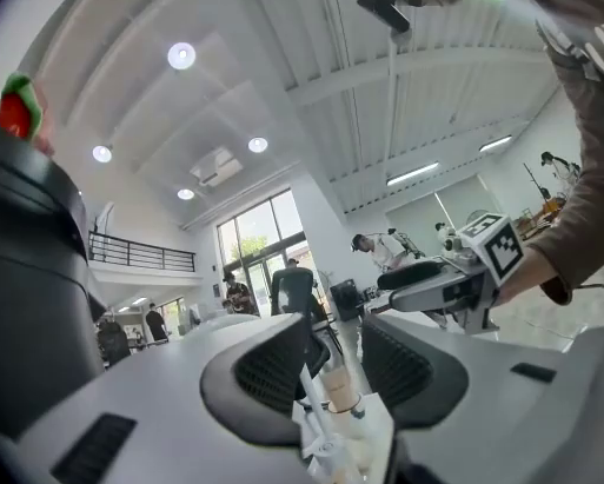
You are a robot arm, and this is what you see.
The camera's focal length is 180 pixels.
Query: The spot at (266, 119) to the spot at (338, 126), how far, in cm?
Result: 307.3
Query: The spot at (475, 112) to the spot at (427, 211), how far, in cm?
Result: 288.0
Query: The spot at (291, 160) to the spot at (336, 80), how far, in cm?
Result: 420.1
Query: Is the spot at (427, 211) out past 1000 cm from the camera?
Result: No
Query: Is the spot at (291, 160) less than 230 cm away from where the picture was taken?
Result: No
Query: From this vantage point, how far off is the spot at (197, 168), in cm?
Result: 500.7
